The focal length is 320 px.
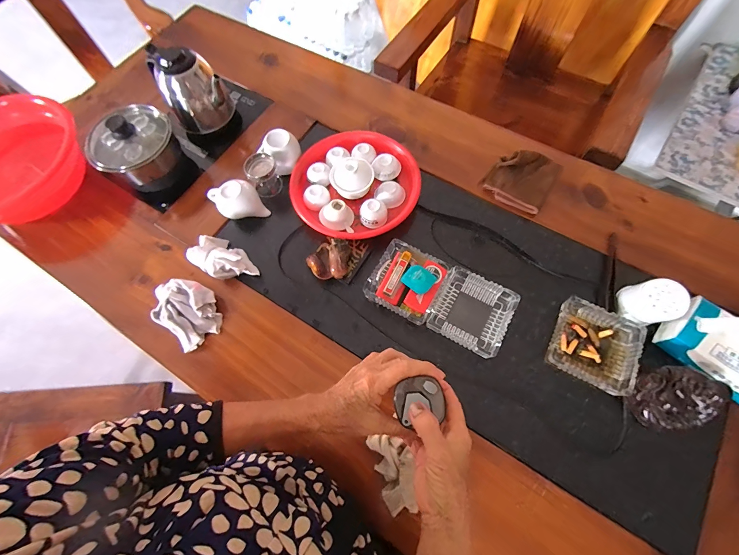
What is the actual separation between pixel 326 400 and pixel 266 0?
228.8 centimetres

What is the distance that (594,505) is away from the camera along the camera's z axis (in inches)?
17.84

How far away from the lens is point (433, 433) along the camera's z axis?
0.304 metres

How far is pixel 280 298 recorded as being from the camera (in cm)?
60.3

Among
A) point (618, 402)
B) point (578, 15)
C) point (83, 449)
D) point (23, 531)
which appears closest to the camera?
point (23, 531)

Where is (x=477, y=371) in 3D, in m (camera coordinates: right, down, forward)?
(0.177, 0.153, 0.529)

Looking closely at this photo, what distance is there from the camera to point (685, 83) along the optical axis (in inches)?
44.71

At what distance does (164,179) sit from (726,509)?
43.24 inches

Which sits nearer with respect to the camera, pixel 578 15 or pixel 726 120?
pixel 726 120

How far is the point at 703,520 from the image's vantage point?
17.45 inches

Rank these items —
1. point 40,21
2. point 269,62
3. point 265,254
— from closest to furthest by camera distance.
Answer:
point 265,254
point 269,62
point 40,21

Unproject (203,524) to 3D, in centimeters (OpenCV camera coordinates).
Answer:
(-12.7, 18.9, 24.8)

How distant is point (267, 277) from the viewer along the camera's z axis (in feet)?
2.027

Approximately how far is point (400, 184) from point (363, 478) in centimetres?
53.2

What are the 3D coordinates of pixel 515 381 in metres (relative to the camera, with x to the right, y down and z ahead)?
(0.234, 0.167, 0.520)

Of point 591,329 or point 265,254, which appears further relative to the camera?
point 265,254

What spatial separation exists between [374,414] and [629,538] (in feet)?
1.343

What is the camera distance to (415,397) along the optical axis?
0.331 m

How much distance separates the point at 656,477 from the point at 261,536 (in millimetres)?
536

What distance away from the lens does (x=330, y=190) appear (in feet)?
2.219

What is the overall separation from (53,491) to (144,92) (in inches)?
39.14

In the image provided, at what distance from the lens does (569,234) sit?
24.33 inches

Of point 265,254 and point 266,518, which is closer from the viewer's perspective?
point 266,518
